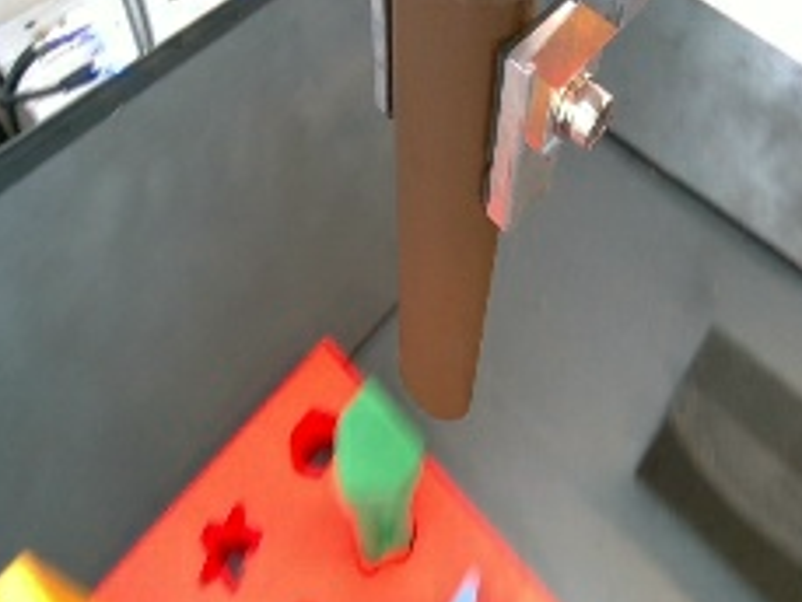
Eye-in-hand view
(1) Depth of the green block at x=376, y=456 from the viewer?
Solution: ~10.1 in
